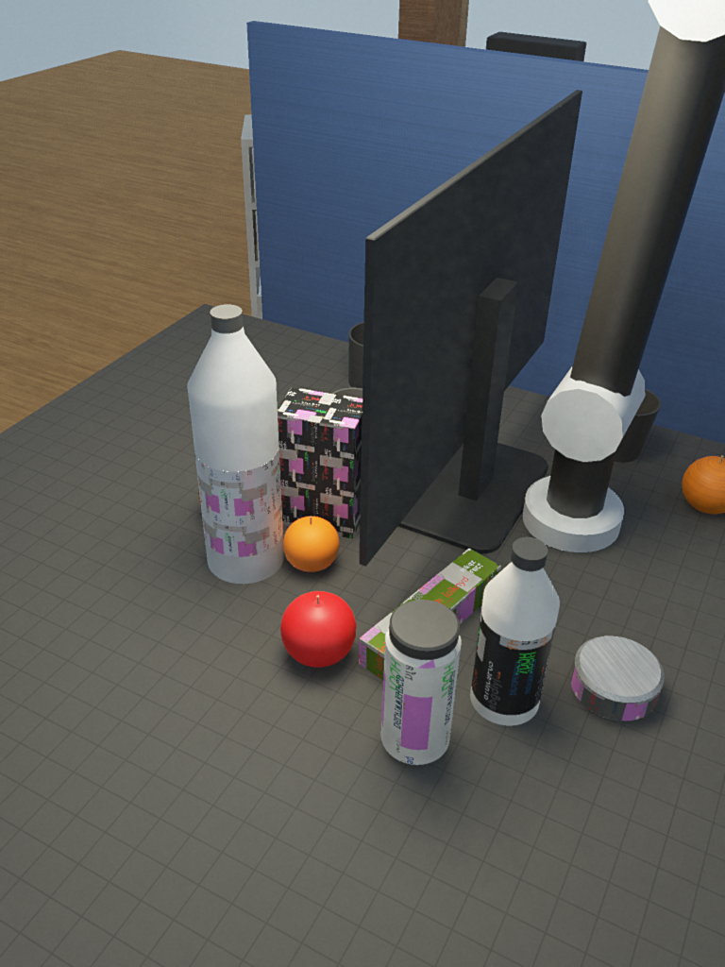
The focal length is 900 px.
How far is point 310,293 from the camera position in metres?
1.689

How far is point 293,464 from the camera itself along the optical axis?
1.024m

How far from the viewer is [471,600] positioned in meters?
0.952

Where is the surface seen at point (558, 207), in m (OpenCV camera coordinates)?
(0.251, -0.354, 1.148)

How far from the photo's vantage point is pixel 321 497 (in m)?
1.041

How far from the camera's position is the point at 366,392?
2.562ft

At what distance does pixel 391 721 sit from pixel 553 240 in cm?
69.3

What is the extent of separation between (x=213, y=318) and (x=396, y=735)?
417 millimetres

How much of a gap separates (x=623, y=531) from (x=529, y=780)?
390mm

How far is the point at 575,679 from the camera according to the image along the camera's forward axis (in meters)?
0.872

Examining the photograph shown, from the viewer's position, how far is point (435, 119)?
139.6cm

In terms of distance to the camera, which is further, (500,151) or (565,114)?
(565,114)

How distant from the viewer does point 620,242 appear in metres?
0.855

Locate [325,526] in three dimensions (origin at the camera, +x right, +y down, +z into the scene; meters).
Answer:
(-0.042, 0.048, 0.997)

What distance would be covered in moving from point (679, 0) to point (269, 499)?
58.3 centimetres

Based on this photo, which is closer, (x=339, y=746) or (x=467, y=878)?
(x=467, y=878)

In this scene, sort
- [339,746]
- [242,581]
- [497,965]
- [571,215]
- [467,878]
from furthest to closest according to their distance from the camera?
1. [571,215]
2. [242,581]
3. [339,746]
4. [467,878]
5. [497,965]
